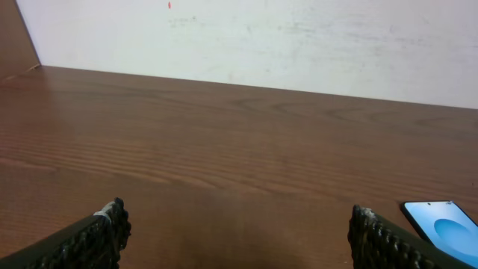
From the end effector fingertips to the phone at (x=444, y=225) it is 31.7 centimeters.
